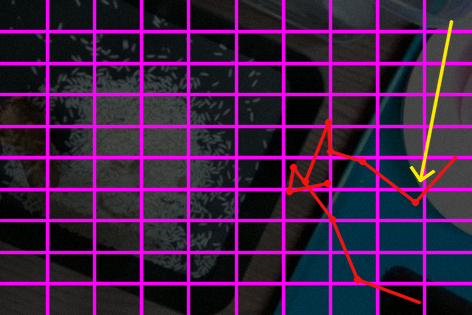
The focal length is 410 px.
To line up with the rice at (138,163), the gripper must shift left.
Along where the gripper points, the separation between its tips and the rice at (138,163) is 18.5 cm.
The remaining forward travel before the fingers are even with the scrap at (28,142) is 16.7 cm.
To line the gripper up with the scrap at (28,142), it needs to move 10.0 cm left.
